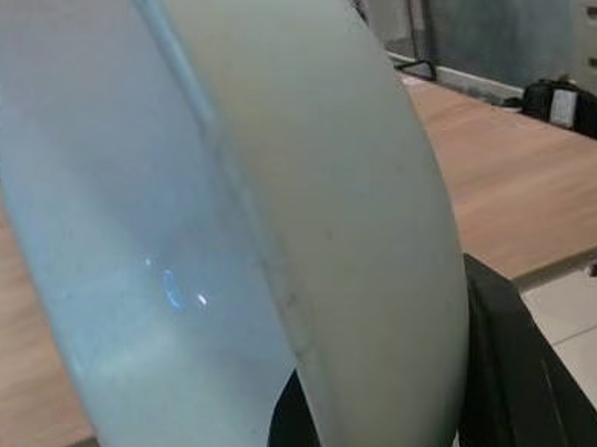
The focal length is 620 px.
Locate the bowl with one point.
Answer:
(190, 219)

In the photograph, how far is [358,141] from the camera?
0.213 ft

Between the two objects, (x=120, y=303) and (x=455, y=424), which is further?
(x=120, y=303)

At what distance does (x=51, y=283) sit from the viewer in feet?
0.67

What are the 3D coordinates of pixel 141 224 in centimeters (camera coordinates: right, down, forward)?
(-4.4, 0.0, 17.9)

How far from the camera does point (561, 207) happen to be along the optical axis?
40.4cm

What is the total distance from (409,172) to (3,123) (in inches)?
5.63

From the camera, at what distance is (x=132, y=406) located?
190 millimetres

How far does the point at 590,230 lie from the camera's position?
374 mm

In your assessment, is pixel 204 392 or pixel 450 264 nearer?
pixel 450 264

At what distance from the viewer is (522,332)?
73 millimetres

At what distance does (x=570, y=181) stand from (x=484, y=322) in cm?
40.2

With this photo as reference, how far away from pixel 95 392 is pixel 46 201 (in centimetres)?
6.0

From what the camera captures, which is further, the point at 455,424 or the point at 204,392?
the point at 204,392

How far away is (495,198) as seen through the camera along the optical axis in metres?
0.44

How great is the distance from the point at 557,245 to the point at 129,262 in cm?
27.4

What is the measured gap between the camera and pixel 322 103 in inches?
2.49

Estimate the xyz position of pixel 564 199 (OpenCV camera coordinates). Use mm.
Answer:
(184, -17, 414)
